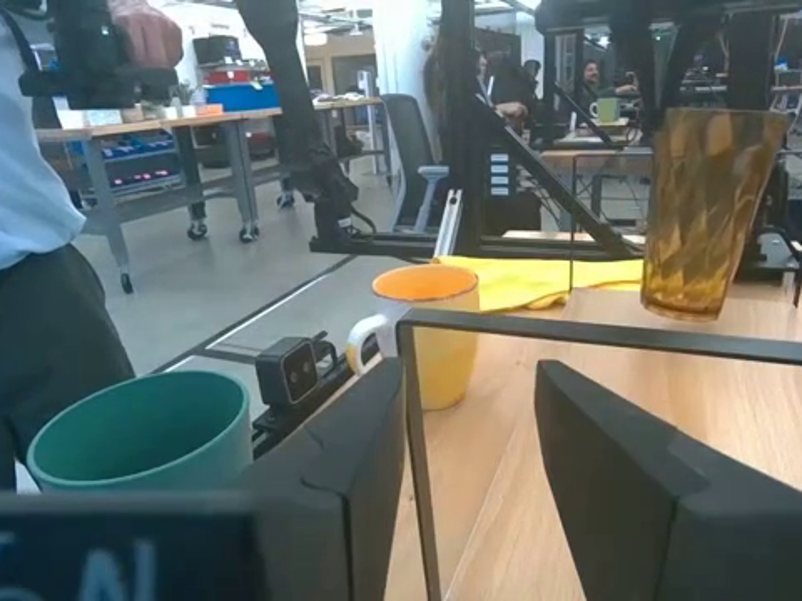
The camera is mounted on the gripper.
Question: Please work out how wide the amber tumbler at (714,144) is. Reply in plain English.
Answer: Probably around 8.4 cm.

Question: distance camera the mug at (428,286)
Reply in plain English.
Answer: Looks like 46.6 cm.

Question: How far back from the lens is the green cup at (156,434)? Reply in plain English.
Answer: Somewhere near 27.2 cm.

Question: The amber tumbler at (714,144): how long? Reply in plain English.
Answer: 17.6 cm or so.

